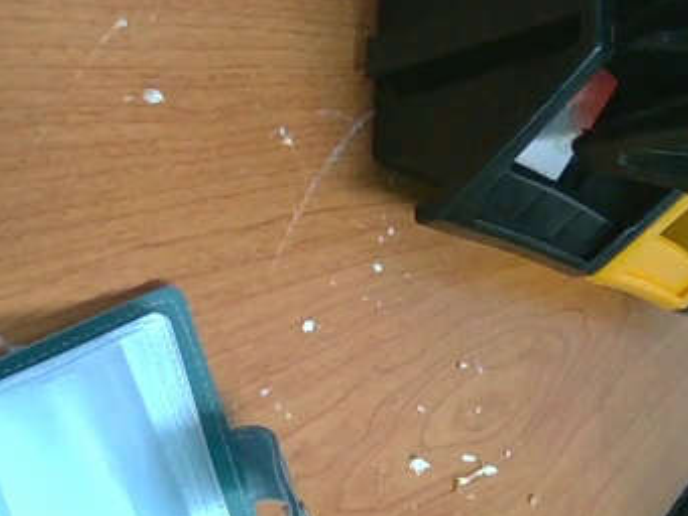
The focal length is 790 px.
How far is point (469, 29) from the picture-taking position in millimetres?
240

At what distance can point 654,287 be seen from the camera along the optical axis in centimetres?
38.1

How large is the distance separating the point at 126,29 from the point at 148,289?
6.3 cm

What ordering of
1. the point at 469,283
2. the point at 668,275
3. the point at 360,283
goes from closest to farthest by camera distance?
the point at 360,283 → the point at 469,283 → the point at 668,275

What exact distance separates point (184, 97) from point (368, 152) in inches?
3.14

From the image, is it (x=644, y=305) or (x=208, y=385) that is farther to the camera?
(x=644, y=305)

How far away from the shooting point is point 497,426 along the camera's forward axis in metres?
0.321

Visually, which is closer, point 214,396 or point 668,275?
point 214,396

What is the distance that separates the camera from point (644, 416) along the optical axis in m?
0.460

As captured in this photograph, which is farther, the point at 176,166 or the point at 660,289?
the point at 660,289

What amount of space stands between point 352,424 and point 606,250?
129mm

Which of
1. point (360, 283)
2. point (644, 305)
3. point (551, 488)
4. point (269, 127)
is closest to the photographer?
point (269, 127)

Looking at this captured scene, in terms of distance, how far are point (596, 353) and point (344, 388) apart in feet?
0.682

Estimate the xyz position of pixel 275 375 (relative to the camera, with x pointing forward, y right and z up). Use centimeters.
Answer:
(21.9, -1.9, -3.3)

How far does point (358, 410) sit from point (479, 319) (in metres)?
0.086

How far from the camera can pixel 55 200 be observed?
16.9 centimetres

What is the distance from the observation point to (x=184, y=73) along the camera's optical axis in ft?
0.669

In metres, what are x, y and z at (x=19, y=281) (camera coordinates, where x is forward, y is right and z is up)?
(0.160, -0.068, -0.005)

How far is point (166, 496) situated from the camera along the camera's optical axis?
0.167 metres

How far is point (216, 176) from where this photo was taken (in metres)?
0.210

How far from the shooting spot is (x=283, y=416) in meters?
0.221

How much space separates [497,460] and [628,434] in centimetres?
15.1

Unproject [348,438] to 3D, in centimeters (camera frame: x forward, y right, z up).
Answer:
(24.3, 0.1, -5.6)
